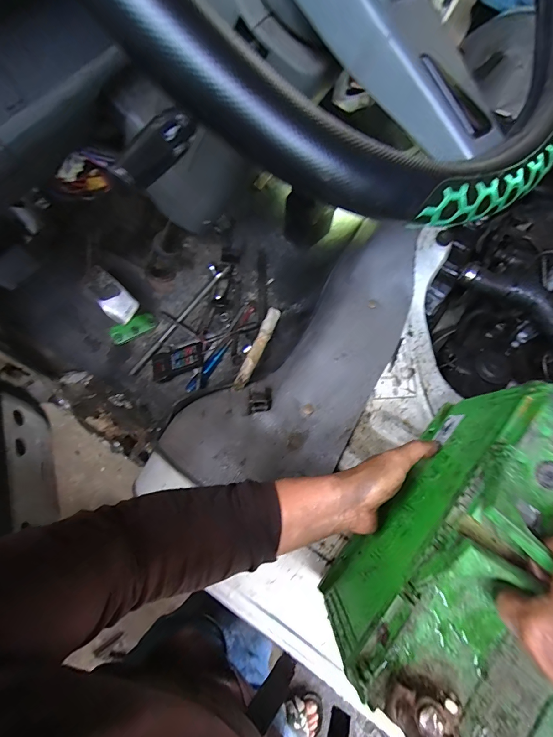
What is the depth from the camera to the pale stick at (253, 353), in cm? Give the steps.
Edge pixels: (277, 309), (237, 389)
Actual span across the line of sight ~ 19.0 cm
Span in the image = sqrt((277 - 237)**2 + (389 - 309)**2) = 89 px
Focal length ~ 350 px
Depth = focal length * actual span / span in the image = 350 * 19.0 / 89 = 74.7 cm
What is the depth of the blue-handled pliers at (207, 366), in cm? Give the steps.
Edge pixels: (224, 341), (192, 391)
Actual span across the line of sight ~ 13.7 cm
Span in the image = sqrt((224 - 192)**2 + (391 - 341)**2) = 59 px
Depth = focal length * actual span / span in the image = 350 * 13.7 / 59 = 81.3 cm
